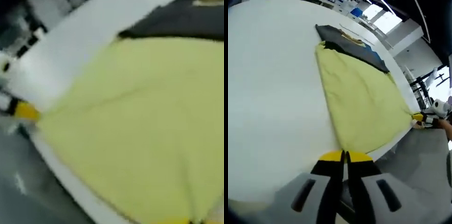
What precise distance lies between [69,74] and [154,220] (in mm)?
411

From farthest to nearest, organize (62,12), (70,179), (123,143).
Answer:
(62,12) > (70,179) > (123,143)

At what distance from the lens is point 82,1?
5.53 meters

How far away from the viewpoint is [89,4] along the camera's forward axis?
142.0 centimetres

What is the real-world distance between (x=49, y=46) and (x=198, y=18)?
820 mm

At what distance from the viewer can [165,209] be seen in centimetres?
13.1

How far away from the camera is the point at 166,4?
471 millimetres

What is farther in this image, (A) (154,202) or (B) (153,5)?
(B) (153,5)

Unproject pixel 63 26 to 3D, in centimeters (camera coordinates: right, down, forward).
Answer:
(-31.9, -49.0, 120.3)

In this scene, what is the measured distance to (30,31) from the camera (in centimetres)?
547.1

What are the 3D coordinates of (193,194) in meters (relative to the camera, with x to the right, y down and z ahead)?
(0.050, 0.054, 0.123)

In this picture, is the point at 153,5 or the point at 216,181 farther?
the point at 153,5

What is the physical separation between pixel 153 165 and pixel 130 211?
0.139ft

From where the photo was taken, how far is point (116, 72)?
34.3 centimetres

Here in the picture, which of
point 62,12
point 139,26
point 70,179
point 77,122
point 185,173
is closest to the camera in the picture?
point 185,173

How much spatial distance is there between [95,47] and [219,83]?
378 millimetres

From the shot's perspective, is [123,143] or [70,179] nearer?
[123,143]

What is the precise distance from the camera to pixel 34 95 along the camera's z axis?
21.89 inches

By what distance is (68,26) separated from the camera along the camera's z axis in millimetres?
1142

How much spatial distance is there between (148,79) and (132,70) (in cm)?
5.2

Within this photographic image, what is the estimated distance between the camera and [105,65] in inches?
15.34

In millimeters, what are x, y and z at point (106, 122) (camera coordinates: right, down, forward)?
(-6, 12, 261)

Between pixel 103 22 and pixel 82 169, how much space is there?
564 millimetres
